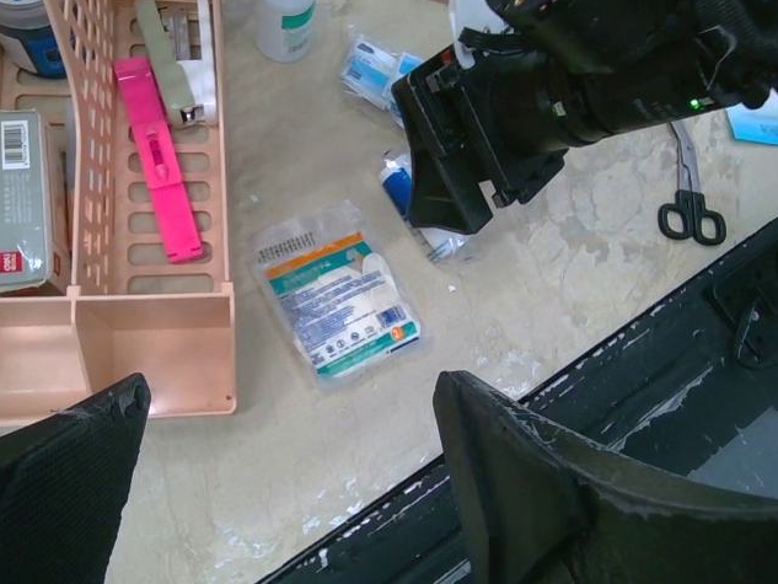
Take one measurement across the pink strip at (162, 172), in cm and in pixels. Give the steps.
Real size ≈ 15.7 cm
Opposite edges: (130, 59), (187, 260)
Size in pixels = √((187 − 130)² + (260 − 59)²) = 209 px
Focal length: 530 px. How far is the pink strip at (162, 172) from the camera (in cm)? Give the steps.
Distance from the camera = focal length × real size ÷ size in pixels = 530 × 15.7 ÷ 209 = 39.8 cm
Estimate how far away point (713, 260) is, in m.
0.453
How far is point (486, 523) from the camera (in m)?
0.119
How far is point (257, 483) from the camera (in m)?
0.349
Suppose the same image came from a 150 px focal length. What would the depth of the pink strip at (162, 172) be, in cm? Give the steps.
Distance from the camera = focal length × real size ÷ size in pixels = 150 × 15.7 ÷ 209 = 11.3 cm
